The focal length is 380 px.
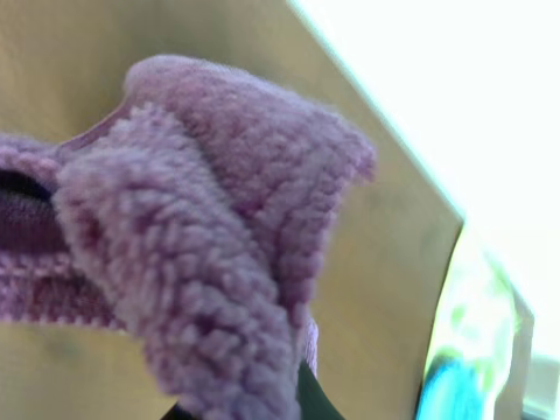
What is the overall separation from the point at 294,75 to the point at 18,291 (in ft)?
1.040

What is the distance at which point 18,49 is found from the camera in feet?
0.660

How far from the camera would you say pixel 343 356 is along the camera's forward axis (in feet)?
1.331

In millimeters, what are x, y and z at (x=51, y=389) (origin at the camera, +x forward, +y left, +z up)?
(213, 136, -107)

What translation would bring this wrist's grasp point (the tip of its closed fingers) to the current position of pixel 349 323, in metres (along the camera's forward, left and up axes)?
(0.317, -0.082, -0.088)

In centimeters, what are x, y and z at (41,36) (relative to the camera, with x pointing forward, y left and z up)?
(20.9, 13.9, 10.1)

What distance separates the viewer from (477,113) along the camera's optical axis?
436 millimetres

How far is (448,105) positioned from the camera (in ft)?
1.435

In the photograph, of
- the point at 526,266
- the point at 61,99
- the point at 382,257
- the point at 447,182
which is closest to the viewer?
the point at 61,99

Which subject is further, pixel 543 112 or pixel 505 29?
pixel 543 112

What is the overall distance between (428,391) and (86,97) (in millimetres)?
520

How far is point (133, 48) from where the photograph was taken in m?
0.248

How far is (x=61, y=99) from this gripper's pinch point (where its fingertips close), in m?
0.200

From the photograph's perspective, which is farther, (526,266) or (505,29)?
(526,266)

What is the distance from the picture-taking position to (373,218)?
44.2cm

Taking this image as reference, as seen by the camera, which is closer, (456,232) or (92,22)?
(92,22)

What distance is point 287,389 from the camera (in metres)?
0.062

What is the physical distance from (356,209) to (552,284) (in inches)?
21.12

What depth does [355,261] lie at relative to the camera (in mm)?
418

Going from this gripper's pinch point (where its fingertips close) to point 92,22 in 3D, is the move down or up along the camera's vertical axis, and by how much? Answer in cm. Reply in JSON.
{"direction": "up", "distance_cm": 15.2}

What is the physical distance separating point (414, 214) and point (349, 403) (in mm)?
244

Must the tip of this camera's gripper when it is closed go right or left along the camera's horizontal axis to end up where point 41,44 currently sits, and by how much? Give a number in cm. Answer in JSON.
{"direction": "left", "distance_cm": 13.1}

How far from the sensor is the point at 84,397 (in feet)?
0.742

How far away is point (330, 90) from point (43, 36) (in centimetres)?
26.1

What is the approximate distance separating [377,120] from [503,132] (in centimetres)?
14.2

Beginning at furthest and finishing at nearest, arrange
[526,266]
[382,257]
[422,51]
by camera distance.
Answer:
1. [526,266]
2. [382,257]
3. [422,51]

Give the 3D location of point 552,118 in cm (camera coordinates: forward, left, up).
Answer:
(41.2, -28.1, 9.5)
